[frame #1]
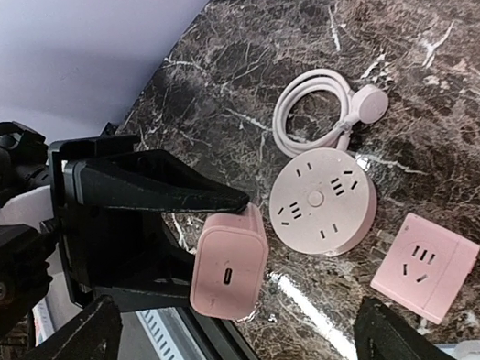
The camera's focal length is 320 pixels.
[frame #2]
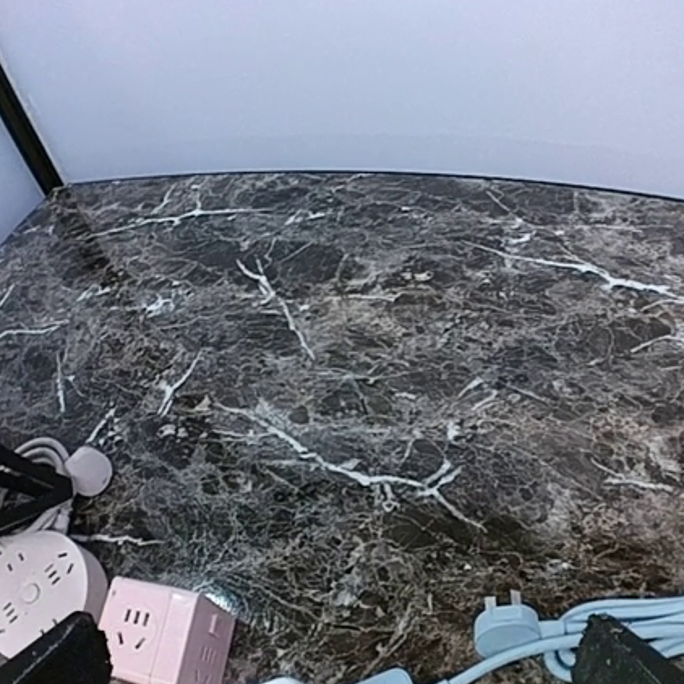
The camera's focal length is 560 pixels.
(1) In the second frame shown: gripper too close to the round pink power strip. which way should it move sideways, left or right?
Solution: right
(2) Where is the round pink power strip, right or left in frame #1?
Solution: right
